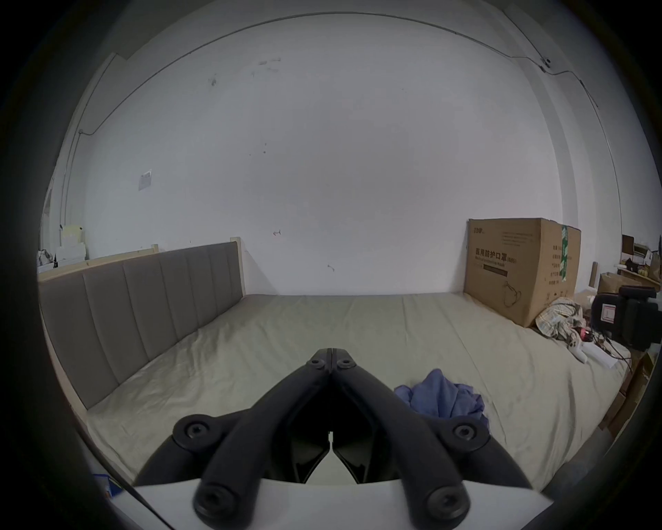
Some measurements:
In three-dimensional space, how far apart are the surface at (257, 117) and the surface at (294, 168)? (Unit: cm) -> About 50.4 cm apart.
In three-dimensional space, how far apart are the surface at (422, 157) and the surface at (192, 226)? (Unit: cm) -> About 162.2 cm apart.
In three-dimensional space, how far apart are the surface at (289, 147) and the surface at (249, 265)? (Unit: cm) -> About 79.3 cm apart.
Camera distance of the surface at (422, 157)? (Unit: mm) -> 1013 mm from the camera.
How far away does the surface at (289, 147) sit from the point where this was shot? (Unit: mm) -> Its depth is about 1053 mm.
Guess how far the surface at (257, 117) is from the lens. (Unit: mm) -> Somewhere near 1018 mm.
